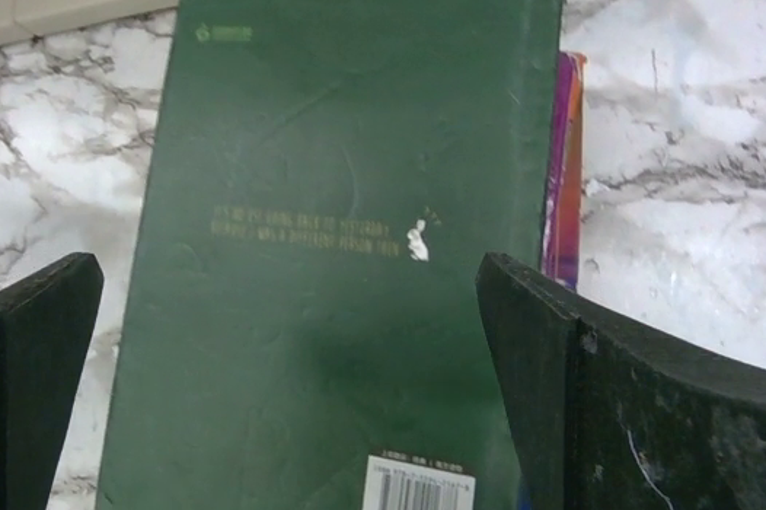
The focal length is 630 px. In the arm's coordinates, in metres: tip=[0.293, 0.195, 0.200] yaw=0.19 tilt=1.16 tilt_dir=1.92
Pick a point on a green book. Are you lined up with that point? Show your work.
Green book: pixel (348, 168)
Spot straight below the gripper: (370, 293)
Gap right in the image ≈ -0.006 m
Gap up in the image ≈ 0.045 m
Image right, in the arm's axes = (cos(yaw), sin(yaw)) = (cos(0.19), sin(0.19)) = (0.982, 0.189)
Image up, in the arm's axes = (-sin(yaw), cos(yaw)) = (-0.189, 0.982)
Move = gap right × image right + gap up × image up = -0.006 × (0.982, 0.189) + 0.045 × (-0.189, 0.982) = (-0.014, 0.043) m
Goal = tip + move = (0.293, 0.195) + (-0.014, 0.043) = (0.279, 0.238) m
Distance to move = √((-0.014)² + 0.043²) = 0.045 m
Lined up (within 0.02 m)? 0.045 ≥ 0.02, so no
